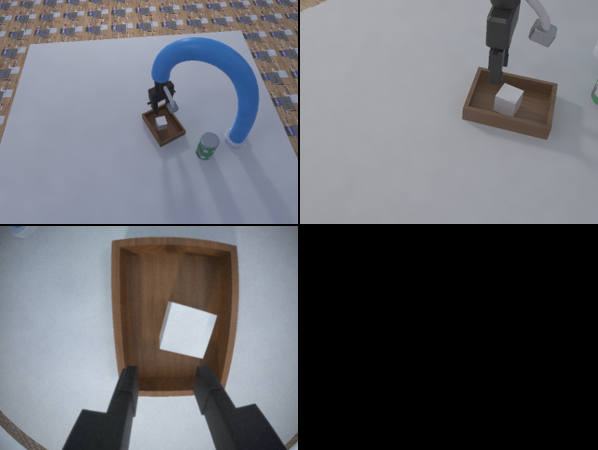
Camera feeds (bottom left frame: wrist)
Prompt: Depth estimate for pixel <39, 382>, please. Roughly is fine.
Response: 8 inches

Prompt: Depth estimate for the block at <186, 330>, please. Roughly is fine.
Response: 4 inches

Prompt: Depth estimate for the tray at <147, 298>, please. Roughly is fine.
Response: 6 inches

Prompt: Depth estimate for pixel <257, 303>, please. Roughly is fine.
Response: 5 inches

Prompt: Depth estimate for pixel <94, 318>, please. Roughly is fine.
Response: 6 inches

